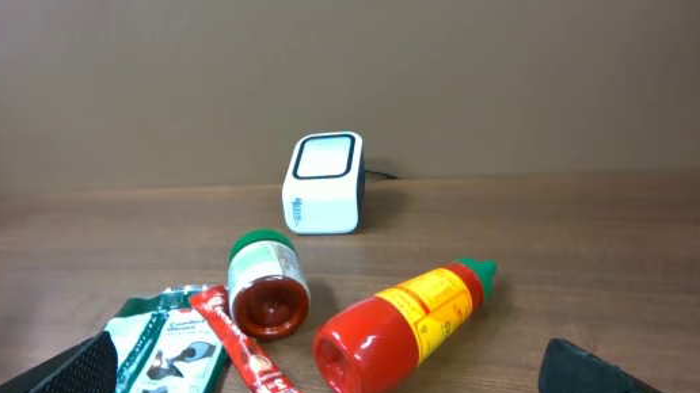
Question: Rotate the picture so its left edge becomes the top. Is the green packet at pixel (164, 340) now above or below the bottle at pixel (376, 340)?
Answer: above

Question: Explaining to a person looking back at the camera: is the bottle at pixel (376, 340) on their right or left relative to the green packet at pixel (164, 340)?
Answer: left

